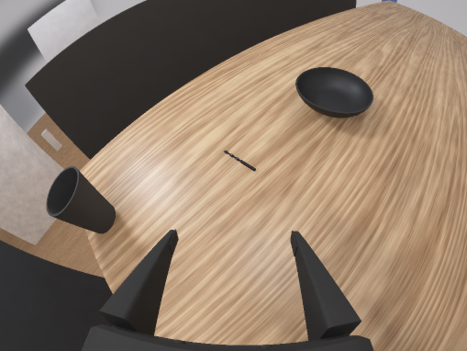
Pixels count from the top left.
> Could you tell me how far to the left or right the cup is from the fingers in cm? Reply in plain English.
I'd say 18.7 cm left.
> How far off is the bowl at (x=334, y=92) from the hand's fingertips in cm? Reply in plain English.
Around 31.2 cm to the bowl.
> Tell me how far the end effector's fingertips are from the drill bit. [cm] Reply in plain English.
About 14.4 cm.
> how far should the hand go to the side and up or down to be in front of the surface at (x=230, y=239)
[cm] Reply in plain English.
Move 0.9 cm left and 6.1 cm down.
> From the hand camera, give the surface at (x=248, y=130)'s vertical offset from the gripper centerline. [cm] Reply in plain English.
Estimate: 2.8 cm up.
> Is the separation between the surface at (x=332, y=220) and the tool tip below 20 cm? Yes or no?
Yes
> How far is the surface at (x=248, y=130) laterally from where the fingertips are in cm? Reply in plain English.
1.2 cm right.
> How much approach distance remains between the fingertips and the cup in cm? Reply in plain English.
I'd say 4.6 cm.
